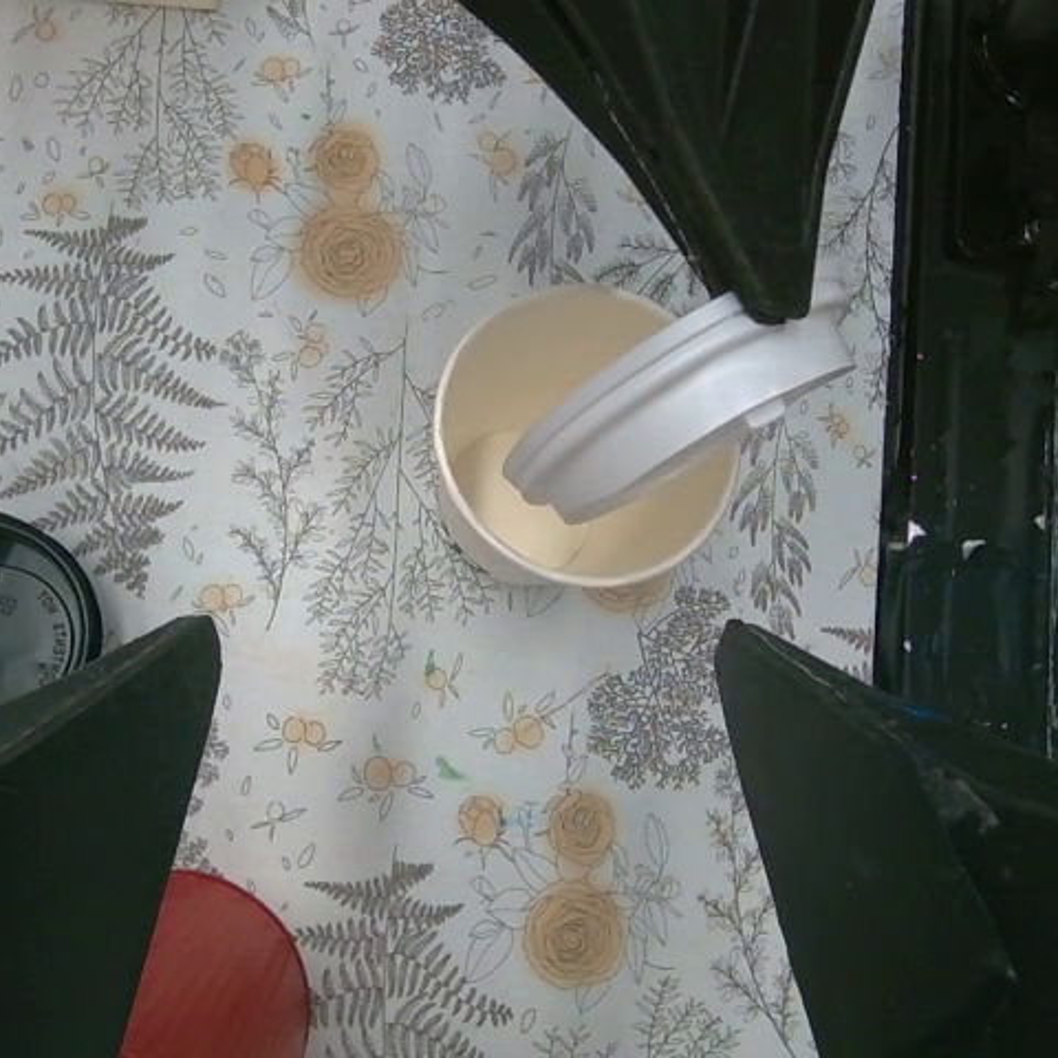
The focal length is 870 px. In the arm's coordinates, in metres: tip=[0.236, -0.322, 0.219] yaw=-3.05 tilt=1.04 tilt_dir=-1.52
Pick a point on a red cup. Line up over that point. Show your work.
Red cup: at (221, 992)
Where the gripper would land: (442, 662)
Gap right in the image ~ -0.067 m
Gap up in the image ~ -0.098 m
Image right, in the arm's axes = (cos(yaw), sin(yaw)) = (cos(-3.05), sin(-3.05)) = (-0.996, -0.091)
Image up, in the arm's axes = (-sin(yaw), cos(yaw)) = (0.091, -0.996)
Move = gap right * image right + gap up * image up = -0.067 * (-0.996, -0.091) + (-0.098) * (0.091, -0.996) = (0.058, 0.104) m
Target = tip + move = (0.236, -0.322) + (0.058, 0.104) = (0.294, -0.218) m
Length of the move = sqrt(0.058**2 + 0.104**2) = 0.119 m
Lined up before the move (within 0.02 m)? 0.119 >= 0.02, so no
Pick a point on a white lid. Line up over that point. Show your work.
White lid: at (717, 375)
Where the gripper would land: (442, 662)
Gap right in the image ~ 0.049 m
Gap up in the image ~ 0.053 m
Image right, in the arm's axes = (cos(yaw), sin(yaw)) = (cos(-3.05), sin(-3.05)) = (-0.996, -0.091)
Image up, in the arm's axes = (-sin(yaw), cos(yaw)) = (0.091, -0.996)
Move = gap right * image right + gap up * image up = 0.049 * (-0.996, -0.091) + 0.053 * (0.091, -0.996) = (-0.044, -0.057) m
Target = tip + move = (0.236, -0.322) + (-0.044, -0.057) = (0.192, -0.379) m
Length of the move = sqrt((-0.044)**2 + (-0.057)**2) = 0.072 m
Lined up before the move (within 0.02 m)? 0.072 >= 0.02, so no
